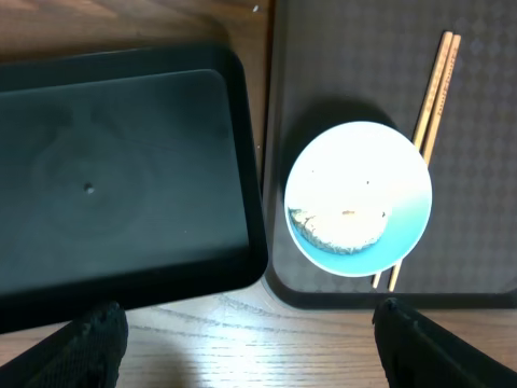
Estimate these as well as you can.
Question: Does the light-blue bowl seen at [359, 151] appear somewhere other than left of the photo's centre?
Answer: yes

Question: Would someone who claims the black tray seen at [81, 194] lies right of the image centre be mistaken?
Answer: yes

